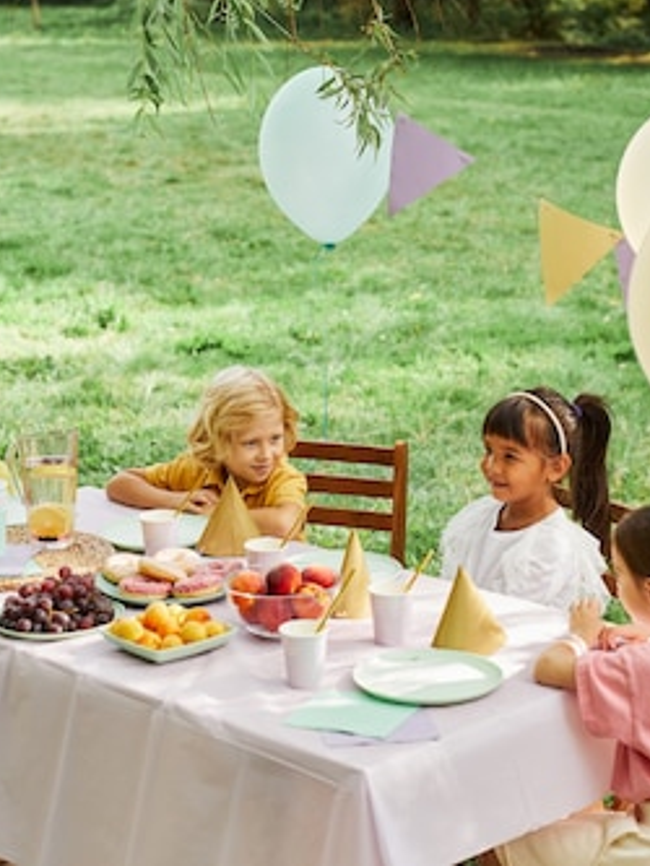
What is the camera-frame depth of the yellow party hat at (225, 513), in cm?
393.8
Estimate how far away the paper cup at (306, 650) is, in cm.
315.8
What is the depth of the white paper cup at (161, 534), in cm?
392.2
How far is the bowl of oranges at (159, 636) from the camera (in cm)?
334.4
